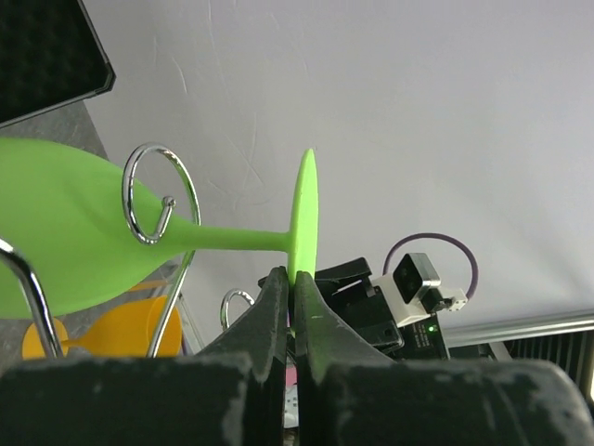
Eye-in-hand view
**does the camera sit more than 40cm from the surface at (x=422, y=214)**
yes

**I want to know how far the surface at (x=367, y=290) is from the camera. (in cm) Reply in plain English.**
It's about 42.9cm away.

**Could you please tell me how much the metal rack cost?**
I'm sorry, but the photo doesn't show what the rack cost.

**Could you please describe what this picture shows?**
A black gripper is at the base of a bright green wine glass by a shiny metal rack with curled ends, with an orange item behind it, part of a robot arm to the right and a plain pale surface in the background.

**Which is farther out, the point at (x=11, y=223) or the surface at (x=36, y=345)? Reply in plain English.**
The more distant is the surface at (x=36, y=345).

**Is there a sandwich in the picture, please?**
No, there is no sandwich in view.

